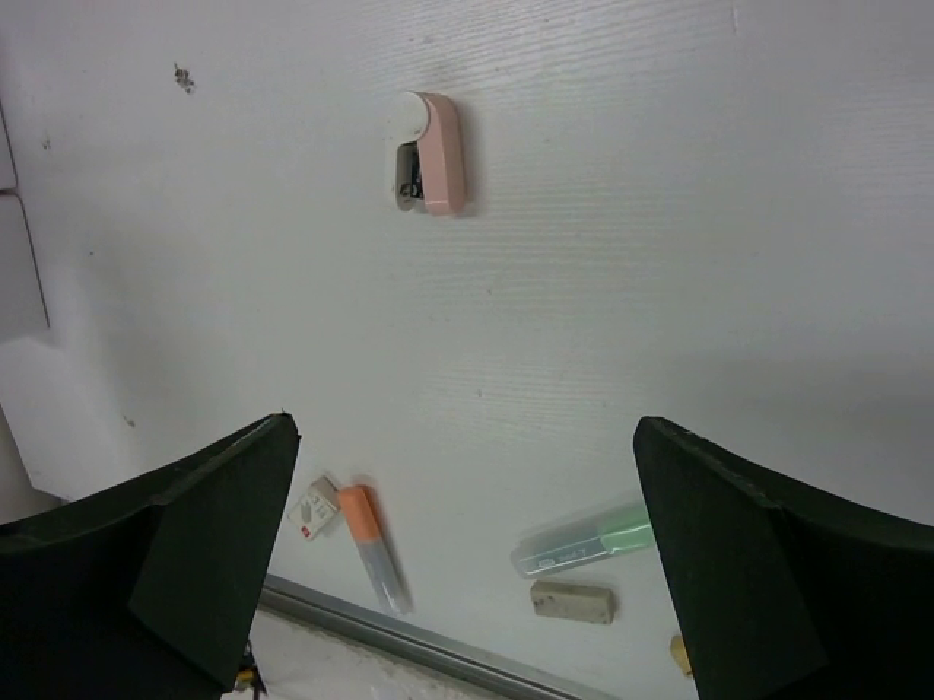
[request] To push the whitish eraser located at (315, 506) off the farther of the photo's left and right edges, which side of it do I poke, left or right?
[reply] left
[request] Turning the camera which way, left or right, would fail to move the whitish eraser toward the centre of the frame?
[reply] right
